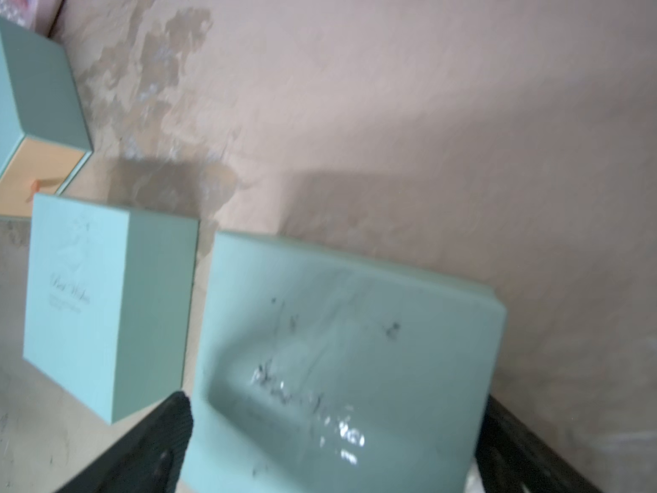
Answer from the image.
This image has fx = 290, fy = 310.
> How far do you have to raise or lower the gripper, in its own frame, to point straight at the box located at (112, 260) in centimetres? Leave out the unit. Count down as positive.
-2.7
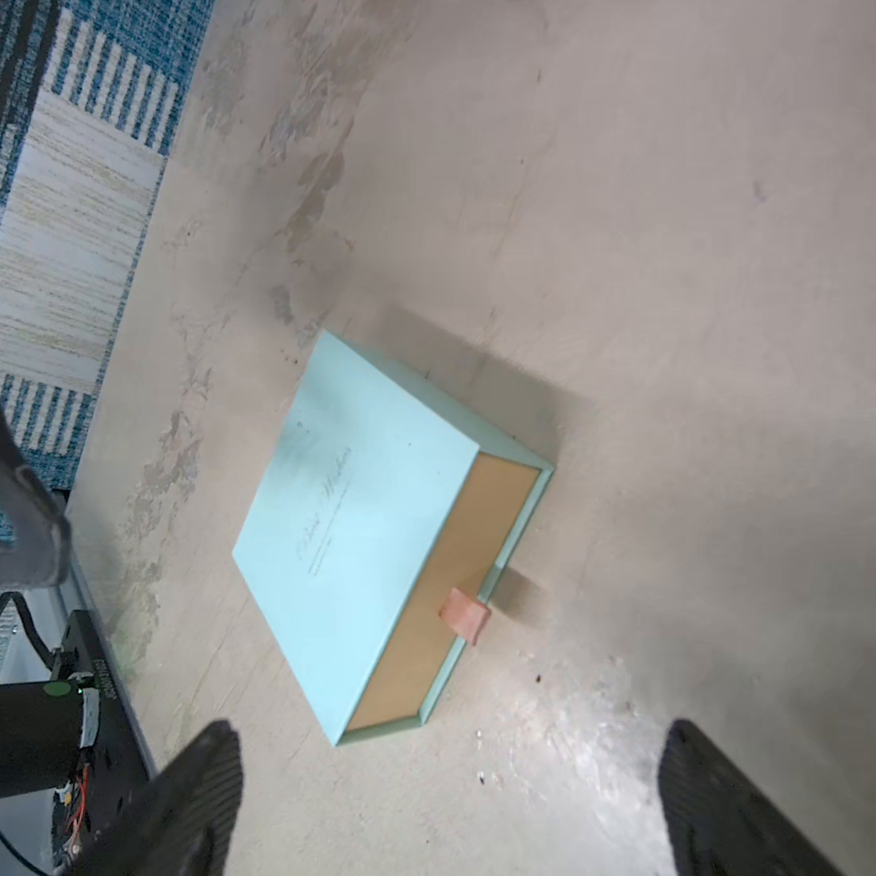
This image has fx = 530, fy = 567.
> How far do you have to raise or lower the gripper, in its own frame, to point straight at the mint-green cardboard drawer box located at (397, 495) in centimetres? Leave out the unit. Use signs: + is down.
-0.5
